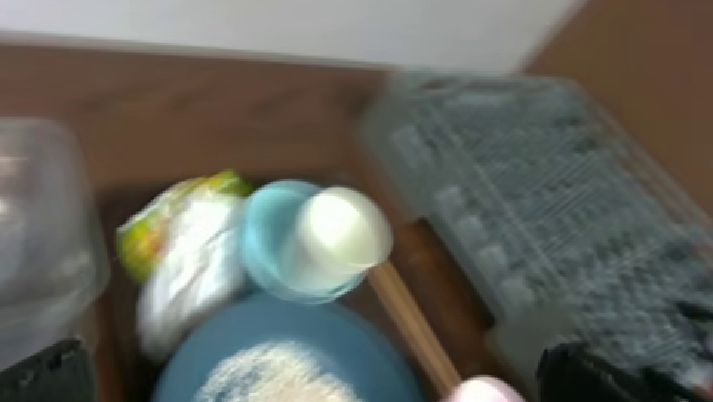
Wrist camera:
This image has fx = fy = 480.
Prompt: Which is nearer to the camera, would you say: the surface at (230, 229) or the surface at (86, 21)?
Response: Going with the surface at (230, 229).

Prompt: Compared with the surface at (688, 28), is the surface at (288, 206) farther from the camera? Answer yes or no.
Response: no

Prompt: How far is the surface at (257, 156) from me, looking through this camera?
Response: The depth is 537 mm.

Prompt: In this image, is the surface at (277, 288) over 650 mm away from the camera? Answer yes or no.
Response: no

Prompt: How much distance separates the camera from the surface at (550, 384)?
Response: Roughly 103 mm from the viewpoint.

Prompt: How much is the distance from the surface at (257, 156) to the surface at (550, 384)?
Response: Looks like 469 mm.

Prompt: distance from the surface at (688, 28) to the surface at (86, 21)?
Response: My estimate is 891 mm.

